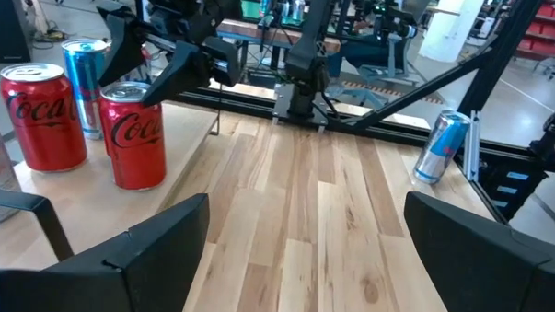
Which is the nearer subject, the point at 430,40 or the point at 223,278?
the point at 223,278

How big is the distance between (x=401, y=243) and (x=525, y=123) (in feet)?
12.00

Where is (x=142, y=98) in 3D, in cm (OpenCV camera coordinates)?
(-14.1, -6.1, 31.3)

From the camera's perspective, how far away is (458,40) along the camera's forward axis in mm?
3842

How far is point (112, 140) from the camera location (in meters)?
0.32

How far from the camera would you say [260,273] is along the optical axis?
1.166 feet

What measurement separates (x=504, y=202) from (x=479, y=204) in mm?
270

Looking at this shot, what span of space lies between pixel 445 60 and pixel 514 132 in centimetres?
159.0

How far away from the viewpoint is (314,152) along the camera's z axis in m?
0.61

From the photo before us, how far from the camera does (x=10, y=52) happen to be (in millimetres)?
2904

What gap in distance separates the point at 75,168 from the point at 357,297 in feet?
1.28

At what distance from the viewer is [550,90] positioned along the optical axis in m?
4.46

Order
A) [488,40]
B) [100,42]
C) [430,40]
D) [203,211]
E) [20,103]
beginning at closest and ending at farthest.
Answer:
[203,211] → [20,103] → [100,42] → [488,40] → [430,40]

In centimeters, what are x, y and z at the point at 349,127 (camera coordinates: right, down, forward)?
(16.8, -6.6, 69.4)

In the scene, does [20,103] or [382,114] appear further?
[382,114]

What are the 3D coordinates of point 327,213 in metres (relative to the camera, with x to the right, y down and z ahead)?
(0.077, 0.090, 0.460)

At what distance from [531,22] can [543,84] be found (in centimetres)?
577.2

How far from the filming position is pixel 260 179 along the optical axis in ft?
1.67

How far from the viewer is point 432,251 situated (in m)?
0.09

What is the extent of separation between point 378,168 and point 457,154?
0.764 ft

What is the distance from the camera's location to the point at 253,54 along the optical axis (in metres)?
3.12

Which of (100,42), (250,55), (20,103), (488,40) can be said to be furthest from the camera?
(250,55)

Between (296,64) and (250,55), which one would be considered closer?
(296,64)
